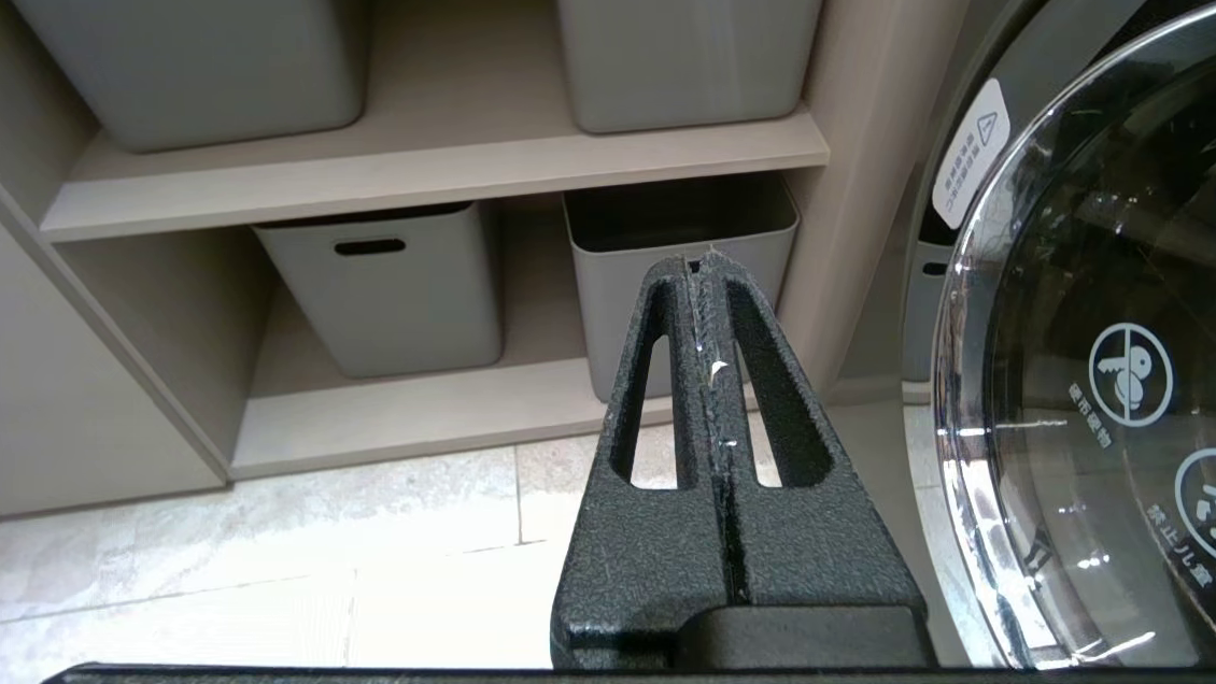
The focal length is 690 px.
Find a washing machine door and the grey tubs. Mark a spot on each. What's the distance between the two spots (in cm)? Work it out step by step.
Washing machine door: pixel (1140, 340), depth ≈ 34.8 cm
Grey tubs: pixel (387, 282), depth ≈ 83.4 cm
Difference in the image plane ≈ 56.0 cm
Depth difference = 83.4 - 34.8 = 48.6 cm
Distance = √(difference in the image plane² + depth difference²) = √(56.0² + 48.6²) = 74.1 cm
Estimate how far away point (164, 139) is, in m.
0.653
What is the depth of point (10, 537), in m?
0.851
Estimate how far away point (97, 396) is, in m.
0.720
